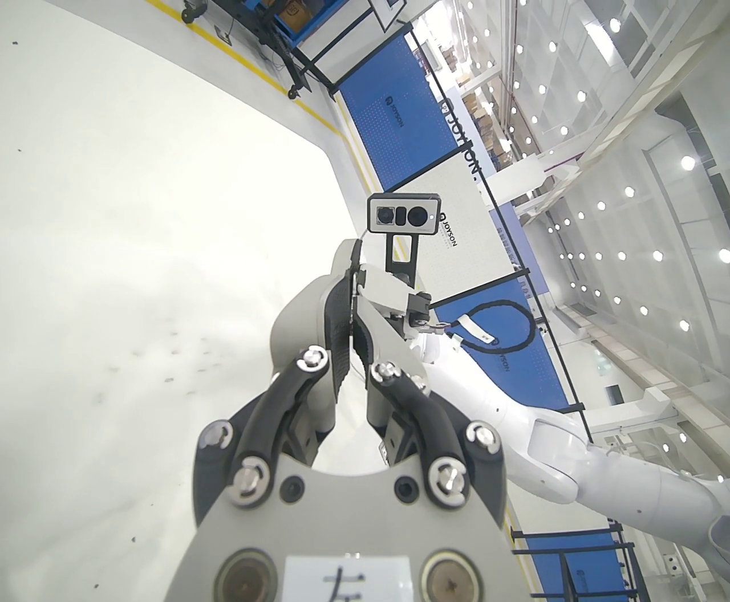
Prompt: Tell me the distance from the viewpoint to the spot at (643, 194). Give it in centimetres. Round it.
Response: 374 centimetres

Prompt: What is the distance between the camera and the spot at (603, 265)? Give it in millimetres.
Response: 5335 millimetres

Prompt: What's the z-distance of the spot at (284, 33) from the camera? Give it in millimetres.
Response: 2233 millimetres

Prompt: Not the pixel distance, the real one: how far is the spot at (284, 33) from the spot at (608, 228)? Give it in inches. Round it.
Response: 237 inches

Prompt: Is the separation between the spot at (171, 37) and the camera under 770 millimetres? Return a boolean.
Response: false

